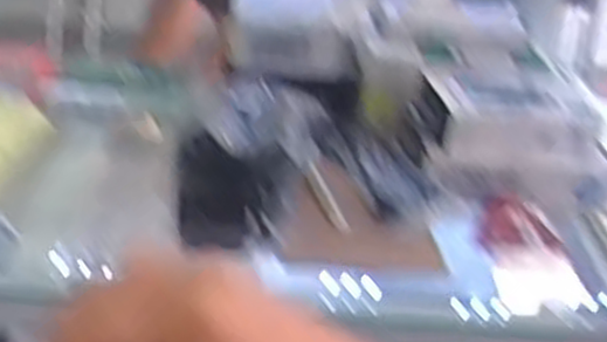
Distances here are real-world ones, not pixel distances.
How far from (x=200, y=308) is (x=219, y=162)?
0.282 m

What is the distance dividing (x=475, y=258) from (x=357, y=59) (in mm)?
212

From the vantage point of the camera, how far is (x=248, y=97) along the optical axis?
613 millimetres

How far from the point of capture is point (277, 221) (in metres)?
0.585

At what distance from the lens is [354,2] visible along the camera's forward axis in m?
0.827

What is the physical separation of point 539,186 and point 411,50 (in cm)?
14.9

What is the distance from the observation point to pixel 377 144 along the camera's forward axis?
70.4 cm

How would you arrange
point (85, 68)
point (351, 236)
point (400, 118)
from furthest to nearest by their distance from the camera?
point (85, 68)
point (400, 118)
point (351, 236)

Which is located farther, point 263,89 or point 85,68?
point 85,68

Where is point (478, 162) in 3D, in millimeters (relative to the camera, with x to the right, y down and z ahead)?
(129, -6, 674)

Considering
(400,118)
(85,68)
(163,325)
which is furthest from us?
(85,68)

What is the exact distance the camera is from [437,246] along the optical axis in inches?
24.66

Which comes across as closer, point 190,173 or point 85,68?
point 190,173

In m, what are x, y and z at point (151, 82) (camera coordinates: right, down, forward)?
(-0.133, -0.077, 0.806)

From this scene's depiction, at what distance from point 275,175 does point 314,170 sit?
0.113 metres

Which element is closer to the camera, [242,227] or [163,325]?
[163,325]

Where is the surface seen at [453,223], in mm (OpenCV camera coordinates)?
(103, 36, 634)

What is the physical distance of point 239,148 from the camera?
56.7 cm

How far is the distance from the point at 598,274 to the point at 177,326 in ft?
1.599

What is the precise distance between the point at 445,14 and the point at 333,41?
0.098 meters

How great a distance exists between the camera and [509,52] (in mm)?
775

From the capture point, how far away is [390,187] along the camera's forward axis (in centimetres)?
66.7

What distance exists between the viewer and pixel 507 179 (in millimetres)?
679
